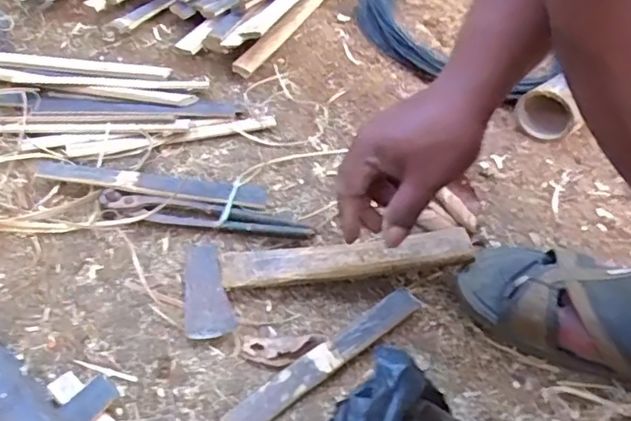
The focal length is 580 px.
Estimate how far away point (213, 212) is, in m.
0.58
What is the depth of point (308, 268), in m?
0.54
